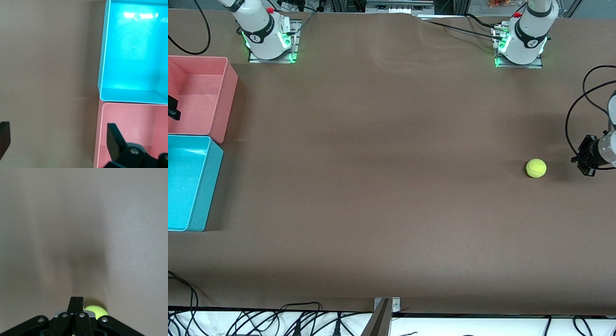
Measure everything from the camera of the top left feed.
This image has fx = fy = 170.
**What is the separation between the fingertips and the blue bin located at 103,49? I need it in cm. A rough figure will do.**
Approximately 37 centimetres.

